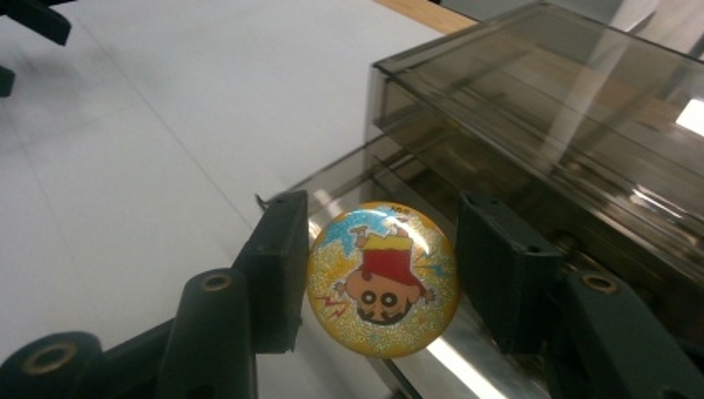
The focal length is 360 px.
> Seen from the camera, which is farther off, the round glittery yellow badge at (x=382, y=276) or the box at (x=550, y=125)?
the box
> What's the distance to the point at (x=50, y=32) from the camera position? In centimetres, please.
around 29.6 cm
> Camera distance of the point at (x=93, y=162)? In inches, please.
around 10.3 in
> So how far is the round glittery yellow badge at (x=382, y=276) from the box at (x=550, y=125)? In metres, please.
around 0.100 m
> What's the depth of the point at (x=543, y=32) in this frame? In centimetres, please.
around 18.5 cm
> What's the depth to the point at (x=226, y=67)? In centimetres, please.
around 34.4 cm
